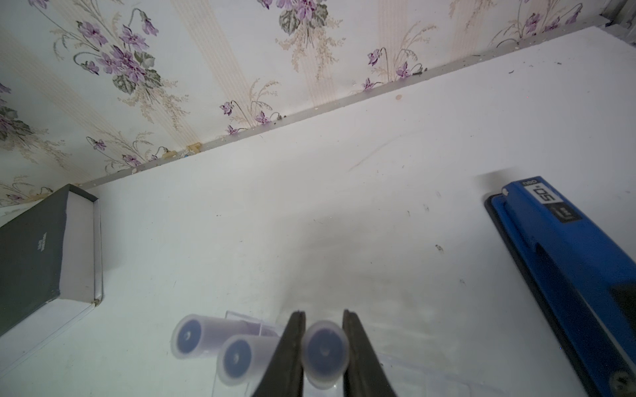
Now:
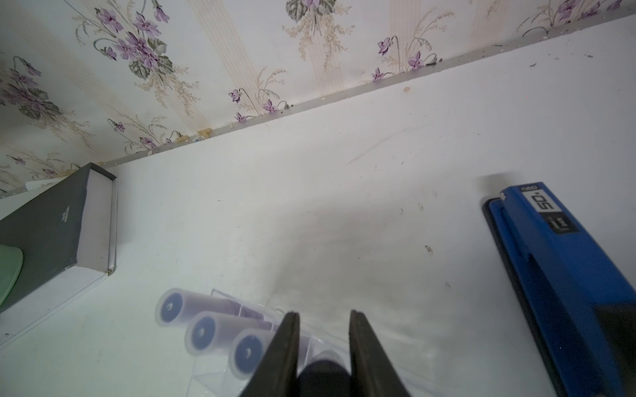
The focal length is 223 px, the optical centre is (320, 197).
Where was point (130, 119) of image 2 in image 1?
[112, 136]
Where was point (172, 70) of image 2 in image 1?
[160, 84]
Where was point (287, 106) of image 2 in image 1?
[280, 117]
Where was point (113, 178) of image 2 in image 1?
[94, 199]
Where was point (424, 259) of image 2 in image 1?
[436, 258]
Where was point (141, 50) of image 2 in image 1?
[127, 64]
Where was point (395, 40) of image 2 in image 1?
[384, 51]
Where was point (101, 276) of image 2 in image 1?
[87, 308]
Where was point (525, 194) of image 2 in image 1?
[527, 188]
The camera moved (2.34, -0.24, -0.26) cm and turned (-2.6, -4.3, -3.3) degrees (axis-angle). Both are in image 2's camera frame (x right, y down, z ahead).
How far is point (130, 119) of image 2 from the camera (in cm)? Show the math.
In image 1: (112, 136)
Lens distortion: small
Corrected for the turn = (112, 136) rotated by (2.6, 4.3, 3.3) degrees = (143, 118)
Shift in x = 143 - 130 = 13 px
Pixels from centre = 143 - 320 = -177 px
Depth = (focal length * move right - pixels from centre * move ahead) / shift = (223 * 2.34 - (-177) * (-0.26)) / 13 = (521.82 - 46.02) / 13 = 475.8 / 13 = 36.6 cm
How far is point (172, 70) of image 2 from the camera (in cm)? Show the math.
In image 1: (160, 84)
Lens distortion: small, but non-square pixels can throw off triangulation
Depth ≈ 31.8 cm
